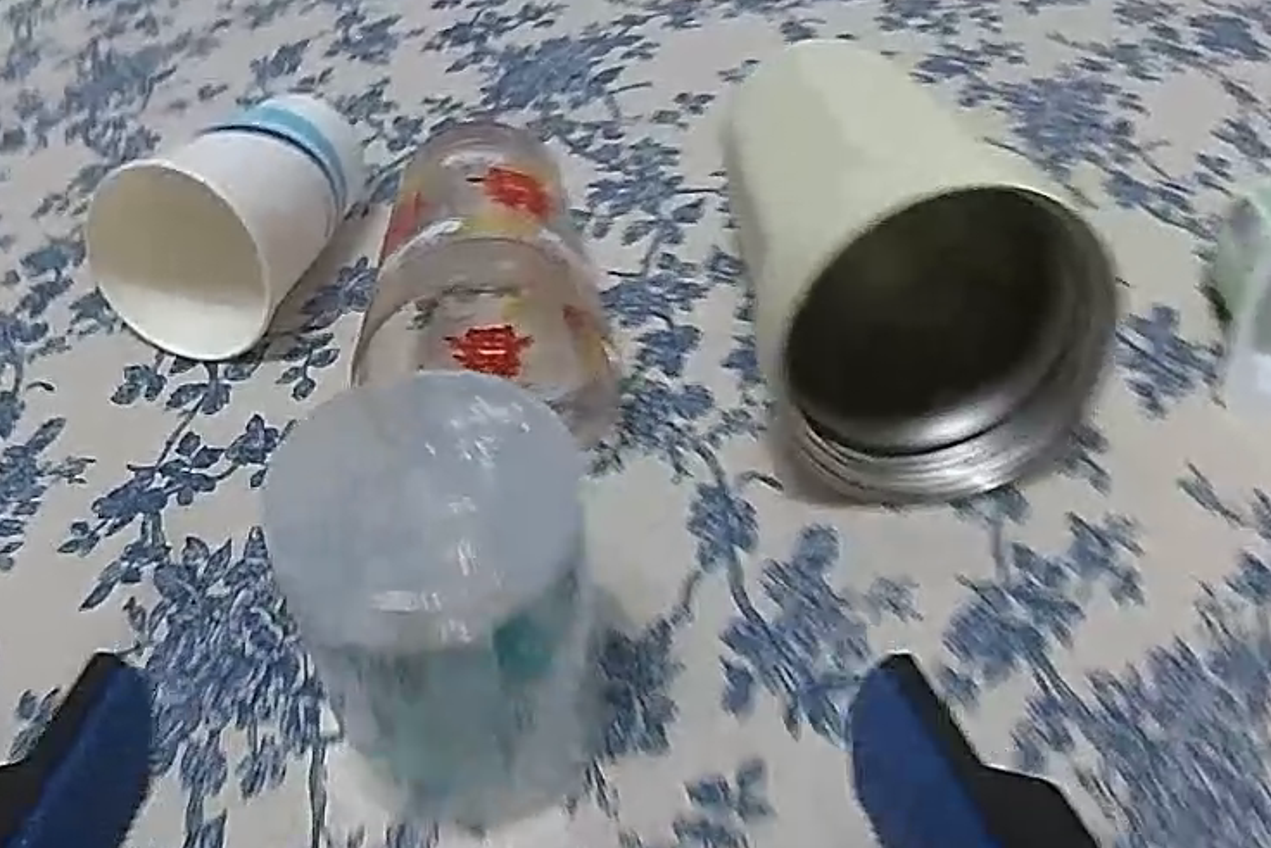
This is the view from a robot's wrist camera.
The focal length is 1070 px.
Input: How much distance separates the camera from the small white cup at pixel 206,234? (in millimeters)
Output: Depth: 312 millimeters.
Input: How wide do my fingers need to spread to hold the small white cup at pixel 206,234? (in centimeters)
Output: Something like 5.9 centimeters.
